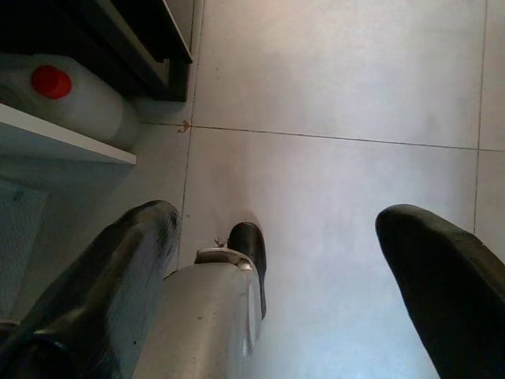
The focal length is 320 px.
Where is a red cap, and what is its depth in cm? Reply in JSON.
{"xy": [51, 81], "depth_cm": 42.2}
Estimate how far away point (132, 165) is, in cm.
66.5
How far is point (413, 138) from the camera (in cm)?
64.0
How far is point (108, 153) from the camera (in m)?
0.549
